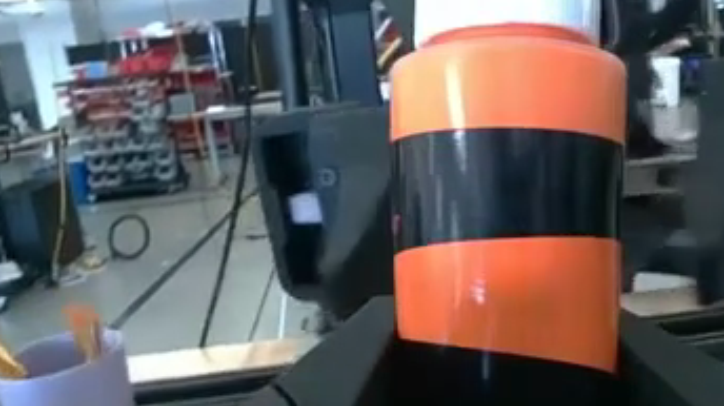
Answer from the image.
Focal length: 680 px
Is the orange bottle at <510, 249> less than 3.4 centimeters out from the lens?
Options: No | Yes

No

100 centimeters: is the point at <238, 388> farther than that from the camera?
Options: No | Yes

No

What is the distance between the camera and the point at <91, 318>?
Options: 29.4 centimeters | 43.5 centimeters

43.5 centimeters

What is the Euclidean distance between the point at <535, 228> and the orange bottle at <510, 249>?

0.4 centimeters.

